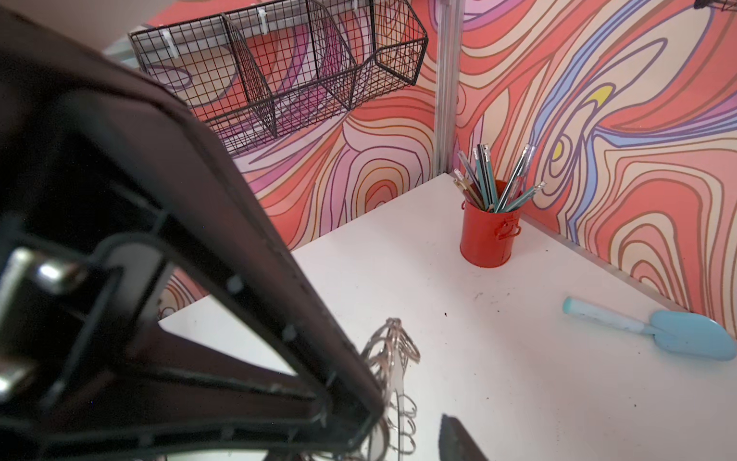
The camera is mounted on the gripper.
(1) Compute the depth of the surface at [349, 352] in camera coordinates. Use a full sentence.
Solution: The z-distance from the camera to the surface at [349, 352] is 0.074m.
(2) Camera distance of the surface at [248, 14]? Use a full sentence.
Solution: The range from the camera to the surface at [248, 14] is 0.463m.
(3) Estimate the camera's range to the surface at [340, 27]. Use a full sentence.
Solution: The surface at [340, 27] is at a depth of 0.556m.
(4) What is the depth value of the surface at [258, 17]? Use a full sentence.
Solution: From the viewpoint of this photo, the surface at [258, 17] is 0.475m away.
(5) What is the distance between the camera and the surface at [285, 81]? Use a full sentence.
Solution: The surface at [285, 81] appears at a camera distance of 0.561m.
